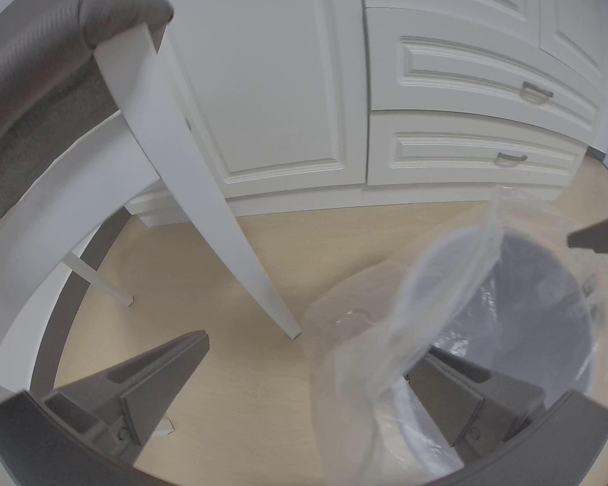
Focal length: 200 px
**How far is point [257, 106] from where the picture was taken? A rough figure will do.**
Looks like 13 inches.

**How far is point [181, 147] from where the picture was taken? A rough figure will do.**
Looks like 3 inches.

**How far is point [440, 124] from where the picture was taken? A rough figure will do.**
Looks like 13 inches.

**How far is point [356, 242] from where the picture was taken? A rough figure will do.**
Looks like 19 inches.

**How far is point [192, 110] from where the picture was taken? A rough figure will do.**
Looks like 13 inches.

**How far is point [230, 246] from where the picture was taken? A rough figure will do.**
Looks like 6 inches.

